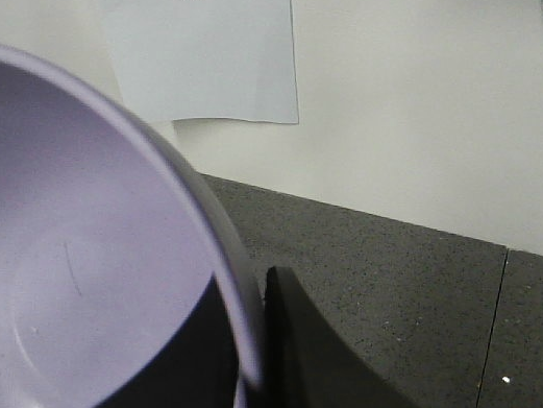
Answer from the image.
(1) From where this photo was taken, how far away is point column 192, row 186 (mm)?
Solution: 94
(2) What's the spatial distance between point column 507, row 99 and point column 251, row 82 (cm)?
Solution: 24.4
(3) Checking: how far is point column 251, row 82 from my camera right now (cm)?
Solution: 54.5
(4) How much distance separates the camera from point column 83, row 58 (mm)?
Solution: 660
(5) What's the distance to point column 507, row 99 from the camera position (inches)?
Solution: 17.7
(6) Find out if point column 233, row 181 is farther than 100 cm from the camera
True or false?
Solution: false
